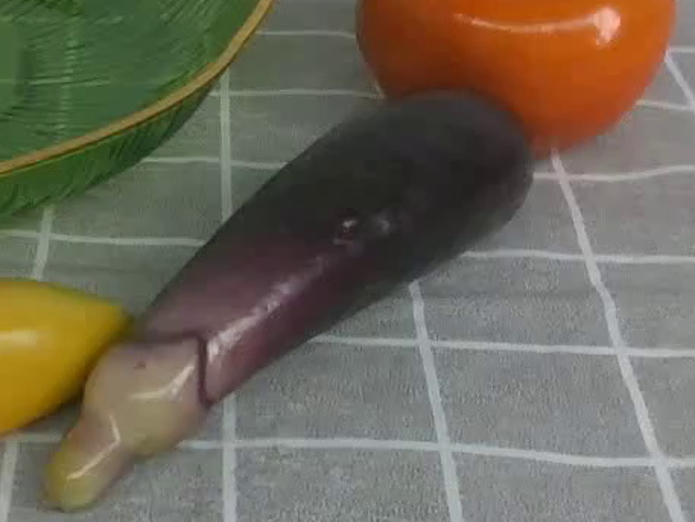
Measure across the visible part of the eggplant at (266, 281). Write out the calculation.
True span ≈ 3.4 cm
Endpoints: (226, 221), (306, 340)
Apparent span = sqrt((306 - 226)^2 + (340 - 221)^2) = 143 px
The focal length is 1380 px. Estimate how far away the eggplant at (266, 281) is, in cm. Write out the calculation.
Depth = focal length * true span / apparent span = 1380 * 3.4 / 143 = 32.8 cm
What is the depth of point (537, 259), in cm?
36.1
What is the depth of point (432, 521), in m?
0.291
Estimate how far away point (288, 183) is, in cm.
32.8
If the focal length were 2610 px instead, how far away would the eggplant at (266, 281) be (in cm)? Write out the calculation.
Depth = focal length * true span / apparent span = 2610 * 3.4 / 143 = 62.1 cm
